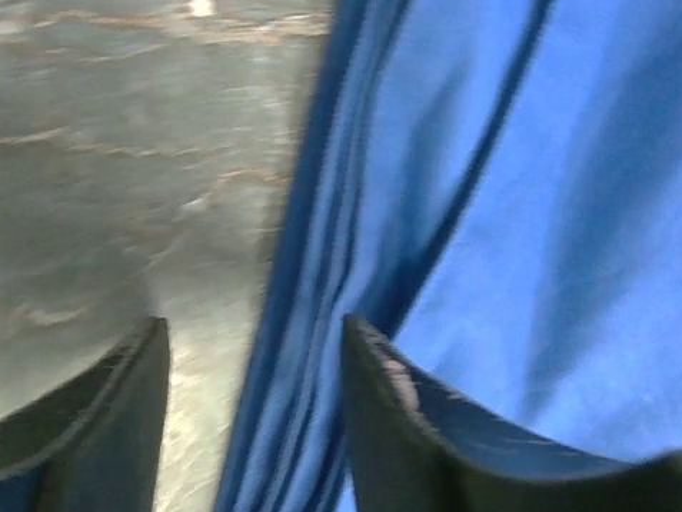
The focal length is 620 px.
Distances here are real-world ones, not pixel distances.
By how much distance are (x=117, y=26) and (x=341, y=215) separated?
0.219 feet

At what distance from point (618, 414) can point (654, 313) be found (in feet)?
0.100

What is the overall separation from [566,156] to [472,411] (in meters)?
0.100

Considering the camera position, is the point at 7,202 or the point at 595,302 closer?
the point at 7,202

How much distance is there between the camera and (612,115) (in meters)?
0.168

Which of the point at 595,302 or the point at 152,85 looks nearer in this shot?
the point at 152,85

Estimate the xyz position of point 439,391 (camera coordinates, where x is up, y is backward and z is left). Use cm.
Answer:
(-2.1, -9.9, -1.5)

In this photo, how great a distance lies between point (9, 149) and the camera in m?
0.120

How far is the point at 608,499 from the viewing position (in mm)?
44

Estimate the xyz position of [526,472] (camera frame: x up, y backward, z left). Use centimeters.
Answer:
(-2.1, -6.4, -1.8)

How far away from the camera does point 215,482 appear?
0.171 metres

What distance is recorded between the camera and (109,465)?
0.084 m

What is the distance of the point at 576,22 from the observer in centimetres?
16.0

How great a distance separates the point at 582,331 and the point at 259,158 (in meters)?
0.098

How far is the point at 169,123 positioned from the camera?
0.136m

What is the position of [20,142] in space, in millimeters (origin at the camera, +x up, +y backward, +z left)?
(24, -121, 67)

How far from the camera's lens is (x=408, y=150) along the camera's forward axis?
154 millimetres

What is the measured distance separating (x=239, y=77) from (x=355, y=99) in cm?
2.8

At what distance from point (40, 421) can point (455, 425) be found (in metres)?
0.056

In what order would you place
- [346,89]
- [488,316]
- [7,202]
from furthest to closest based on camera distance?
1. [488,316]
2. [346,89]
3. [7,202]

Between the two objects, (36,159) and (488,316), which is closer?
(36,159)

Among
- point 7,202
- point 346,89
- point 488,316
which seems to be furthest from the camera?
point 488,316

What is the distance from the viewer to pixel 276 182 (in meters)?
0.153
